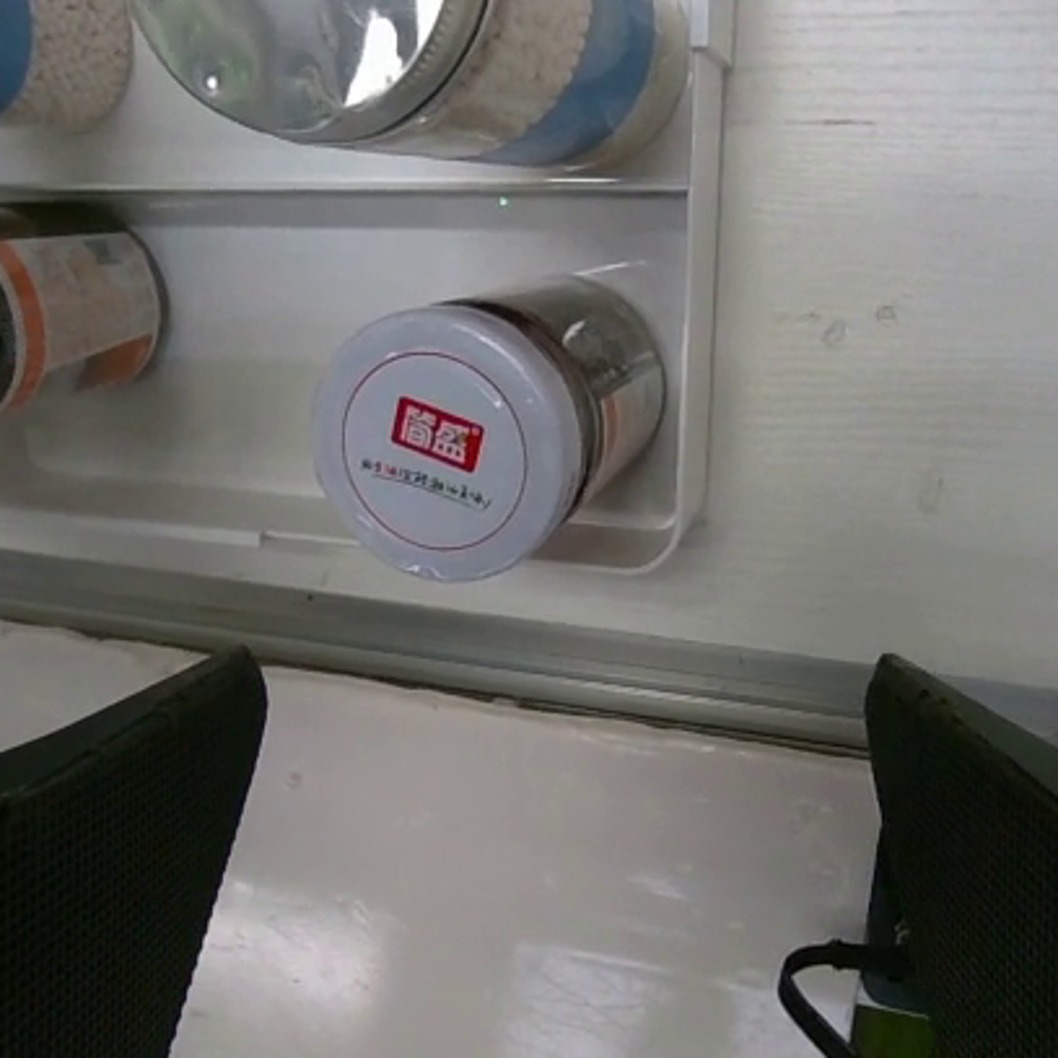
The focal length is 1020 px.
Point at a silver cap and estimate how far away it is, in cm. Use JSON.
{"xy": [312, 32], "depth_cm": 14.4}
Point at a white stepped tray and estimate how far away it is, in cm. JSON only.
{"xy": [283, 245], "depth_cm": 32.0}
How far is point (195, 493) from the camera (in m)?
0.354
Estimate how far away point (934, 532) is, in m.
0.296
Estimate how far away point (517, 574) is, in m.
0.339
